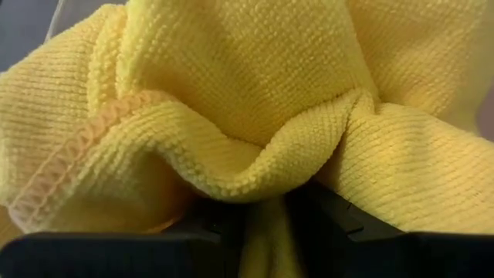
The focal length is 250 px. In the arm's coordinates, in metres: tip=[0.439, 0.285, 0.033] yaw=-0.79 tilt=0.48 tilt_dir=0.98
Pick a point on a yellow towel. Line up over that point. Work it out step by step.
Yellow towel: pixel (232, 100)
Spot straight below the gripper: (271, 185)
Error right in the picture ≈ -0.011 m
Error up in the picture ≈ 0.028 m
Picture right, in the arm's axes = (cos(yaw), sin(yaw)) = (cos(-0.79), sin(-0.79)) = (0.704, -0.710)
Picture up, in the arm's axes = (-sin(yaw), cos(yaw)) = (0.710, 0.704)
Move = error right · picture right + error up · picture up = -0.011 · (0.704, -0.710) + 0.028 · (0.710, 0.704) = (0.012, 0.028) m
Target = tip + move = (0.439, 0.285) + (0.012, 0.028) = (0.451, 0.313) m
Distance to move = √(0.012² + 0.028²) = 0.030 m
Already lined up (within 0.02 m)? 0.030 ≥ 0.02, so no
